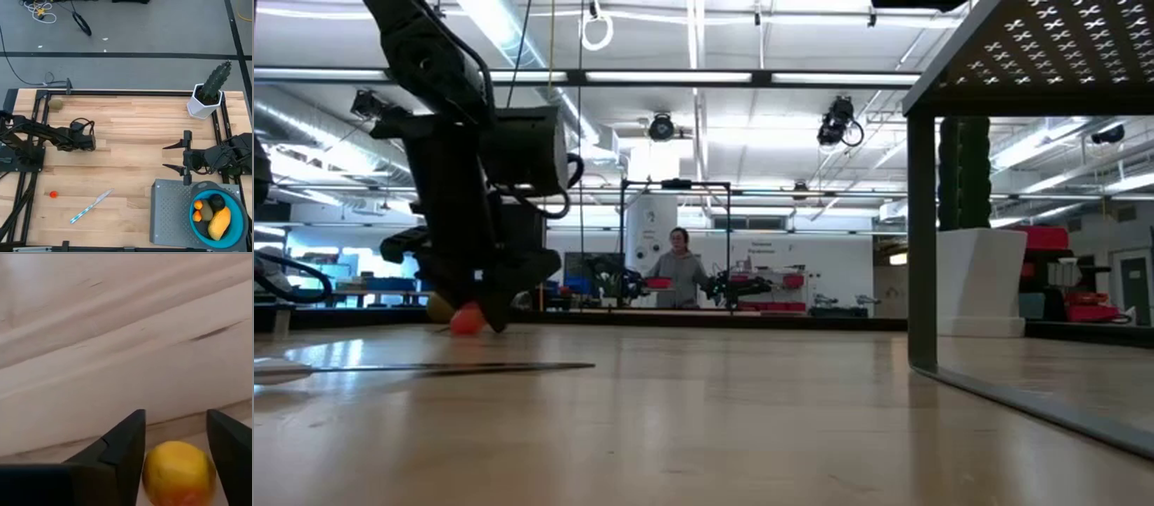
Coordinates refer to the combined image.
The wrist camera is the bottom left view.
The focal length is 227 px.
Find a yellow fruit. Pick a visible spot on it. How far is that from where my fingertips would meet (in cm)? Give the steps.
Where the fingertips would meet: at (177, 421), depth ≈ 11.0 cm
Yellow fruit: at (178, 472), depth ≈ 8.6 cm
Ahead = object depth - fingertip depth = 8.6 - 11.0 = -2.4 cm
Right of the fingertips ≈ -0.2 cm
Down from the fingertips ≈ 1.5 cm
Straight-line distance = sqrt(ahead^2 + right^2 + down^2) = sqrt((-2.4)^2 + (-0.2)^2 + 1.5^2) = 2.8 cm
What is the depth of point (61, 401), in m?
0.125
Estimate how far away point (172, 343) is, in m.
0.120
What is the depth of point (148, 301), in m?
0.126
